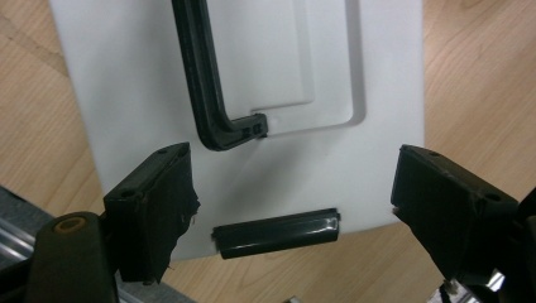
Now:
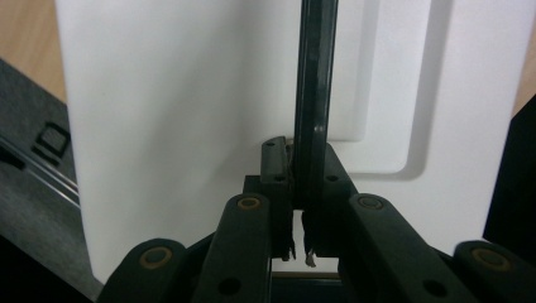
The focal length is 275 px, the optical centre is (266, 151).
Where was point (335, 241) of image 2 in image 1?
on the gripper
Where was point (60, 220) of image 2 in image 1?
out of view
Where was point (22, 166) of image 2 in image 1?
out of view
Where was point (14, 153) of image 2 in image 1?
out of view
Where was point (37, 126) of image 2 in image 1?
out of view
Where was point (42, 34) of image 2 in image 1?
out of view
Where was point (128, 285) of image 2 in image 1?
on the gripper
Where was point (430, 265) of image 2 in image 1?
on the gripper
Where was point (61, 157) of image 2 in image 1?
out of view
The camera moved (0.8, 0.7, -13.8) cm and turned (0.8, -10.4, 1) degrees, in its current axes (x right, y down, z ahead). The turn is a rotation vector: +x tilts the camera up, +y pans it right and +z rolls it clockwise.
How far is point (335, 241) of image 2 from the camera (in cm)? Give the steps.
Same point in image 1: it moves with the camera, so can't triangulate
Depth by eye ~ 8.1 cm
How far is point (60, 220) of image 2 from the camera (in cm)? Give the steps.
Same point in image 1: out of view, so can't triangulate
Depth by eye ~ 117.9 cm
